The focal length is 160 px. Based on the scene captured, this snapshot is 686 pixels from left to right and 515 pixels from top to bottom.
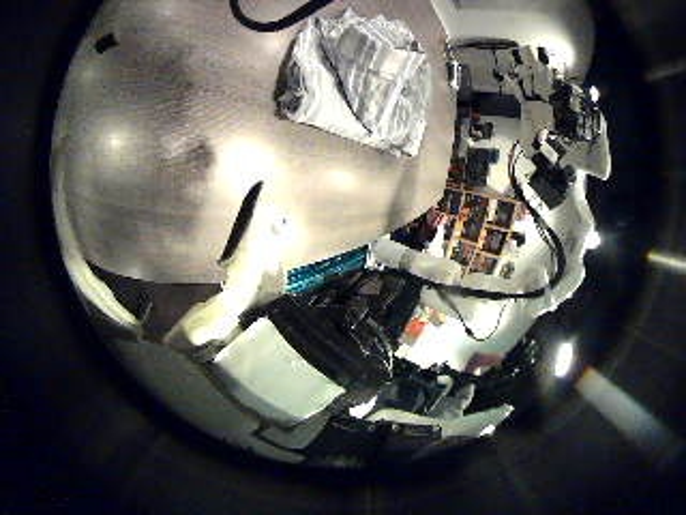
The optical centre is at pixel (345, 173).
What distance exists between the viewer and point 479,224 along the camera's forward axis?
6.093ft

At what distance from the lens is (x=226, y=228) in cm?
16.5

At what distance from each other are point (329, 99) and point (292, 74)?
0.184ft

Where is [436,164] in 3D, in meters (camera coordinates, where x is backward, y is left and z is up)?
(-0.694, -0.421, 0.044)

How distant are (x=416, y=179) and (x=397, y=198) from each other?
14.0cm

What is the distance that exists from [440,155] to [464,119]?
215.8cm

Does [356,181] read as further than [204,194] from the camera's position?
Yes

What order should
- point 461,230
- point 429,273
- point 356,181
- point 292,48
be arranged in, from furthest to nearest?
1. point 461,230
2. point 429,273
3. point 356,181
4. point 292,48

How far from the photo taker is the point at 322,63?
210mm

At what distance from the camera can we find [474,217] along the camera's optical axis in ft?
6.273

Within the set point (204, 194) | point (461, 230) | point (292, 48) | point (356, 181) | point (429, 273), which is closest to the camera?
point (204, 194)

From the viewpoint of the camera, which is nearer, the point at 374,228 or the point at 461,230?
the point at 374,228

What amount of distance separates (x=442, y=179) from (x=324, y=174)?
819 millimetres

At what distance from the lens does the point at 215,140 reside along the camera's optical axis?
0.477ft

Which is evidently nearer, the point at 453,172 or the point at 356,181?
the point at 356,181

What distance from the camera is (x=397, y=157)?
0.421 metres

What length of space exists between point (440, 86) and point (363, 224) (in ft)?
2.373

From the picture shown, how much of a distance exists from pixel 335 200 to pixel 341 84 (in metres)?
0.193

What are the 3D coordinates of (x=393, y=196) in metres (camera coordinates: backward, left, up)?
(-0.436, -0.132, -0.063)

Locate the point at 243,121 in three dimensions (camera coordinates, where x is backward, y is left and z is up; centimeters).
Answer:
(-16.3, 11.8, 6.1)

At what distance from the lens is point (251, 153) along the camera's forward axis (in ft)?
0.582

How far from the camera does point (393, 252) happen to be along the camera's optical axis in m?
0.510

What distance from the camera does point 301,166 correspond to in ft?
0.756
